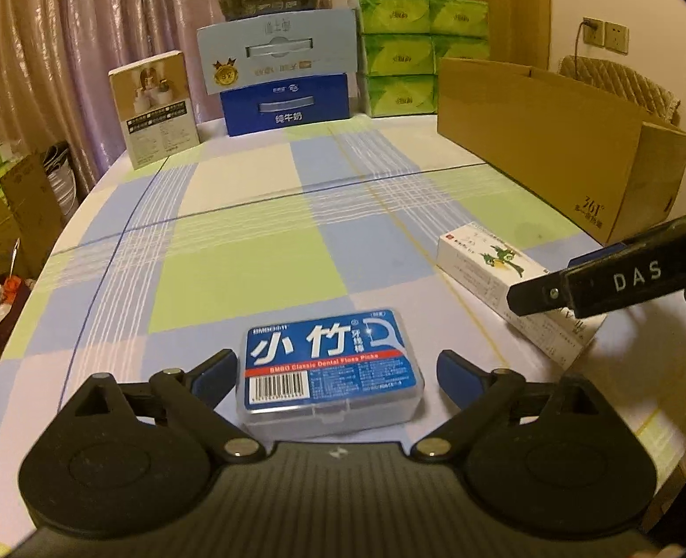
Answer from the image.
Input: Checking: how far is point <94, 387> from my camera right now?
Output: 2.8 in
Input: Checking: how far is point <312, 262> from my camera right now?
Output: 10.1 in
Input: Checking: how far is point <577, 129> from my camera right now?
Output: 9.1 in
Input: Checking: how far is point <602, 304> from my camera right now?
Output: 4.0 in
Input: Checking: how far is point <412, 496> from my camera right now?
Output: 1.9 in
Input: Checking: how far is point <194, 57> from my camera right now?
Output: 43.9 in
